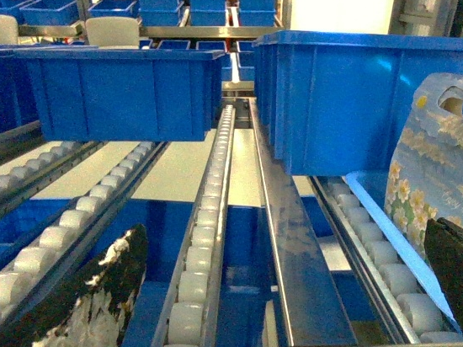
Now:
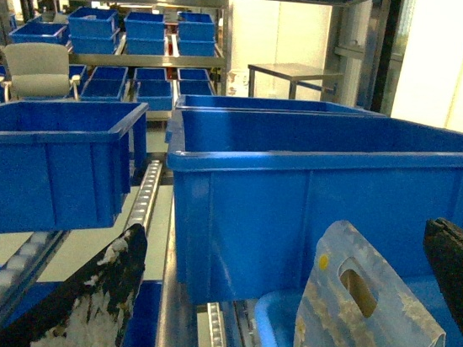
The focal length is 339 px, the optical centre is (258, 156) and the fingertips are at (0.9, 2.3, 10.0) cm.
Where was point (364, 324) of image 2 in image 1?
out of view
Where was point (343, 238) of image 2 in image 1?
[440, 79]
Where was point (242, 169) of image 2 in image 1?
[341, 45]
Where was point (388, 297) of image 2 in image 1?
out of view
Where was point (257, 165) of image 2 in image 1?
[355, 41]
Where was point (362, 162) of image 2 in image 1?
[452, 44]
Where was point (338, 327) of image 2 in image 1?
[437, 142]
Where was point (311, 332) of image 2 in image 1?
[407, 165]
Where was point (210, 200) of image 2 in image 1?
[312, 74]
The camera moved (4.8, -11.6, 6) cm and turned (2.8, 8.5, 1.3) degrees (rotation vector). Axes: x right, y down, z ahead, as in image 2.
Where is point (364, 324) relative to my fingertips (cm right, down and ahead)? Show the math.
Same point in image 1: out of view, so can't triangulate
Depth ≈ 20.0 cm
Right of the camera ≈ 6.3 cm
Down from the camera ≈ 10.1 cm
Offset = (right, down, depth) − fingertips = (6.3, 10.1, 20.0) − (0.9, 2.3, 10.0) = (5.4, 7.8, 10.0) cm
Between the fingers? no
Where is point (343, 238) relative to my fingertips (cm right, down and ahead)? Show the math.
Same point in image 1: (440, 79)
Lens distortion: small
With the camera's turn undone = (440, 79) rotated by (-2.8, -8.5, -1.3) degrees = (377, 97)
Shift in y = 97 − 238 = -141 px
Pixels from centre = 97 − 156 = -59 px
Depth = (focal length × move down − pixels from centre × move ahead) / shift = (339 × (-11.6) − (-59) × 6) / (-141) = (-3932.4 − (-354)) / (-141) = -3578.4 / (-141) = 25.4 cm
Right of the camera = (x − centre x) × depth / focal length = (343 − 258) × 25.4 / 339 = 6.4 cm
Down from the camera = (y − centre y) × depth / focal length = (238 − 156) × 25.4 / 339 = 6.1 cm
Offset = (right, down, depth) − fingertips = (6.4, 6.1, 25.4) − (0.9, 2.3, 10.0) = (5.5, 3.8, 15.4) cm
Between the fingers? no
